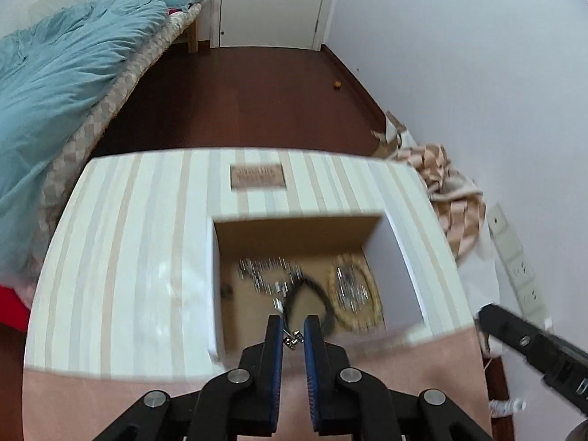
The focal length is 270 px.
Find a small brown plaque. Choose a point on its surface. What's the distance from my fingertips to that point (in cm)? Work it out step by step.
Where the fingertips would meet: at (290, 322), depth ≈ 13.1 cm
Small brown plaque: at (243, 175), depth ≈ 36.2 cm
Ahead = object depth - fingertip depth = 36.2 - 13.1 = 23.1 cm
Right of the fingertips ≈ -6.5 cm
Down from the fingertips ≈ -13.9 cm
Total distance = √(ahead² + right² + down²) = √(23.1² + (-6.5)² + (-13.9)²) = 27.7 cm
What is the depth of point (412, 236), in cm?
35.1
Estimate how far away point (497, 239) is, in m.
0.68
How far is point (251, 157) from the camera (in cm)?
38.3
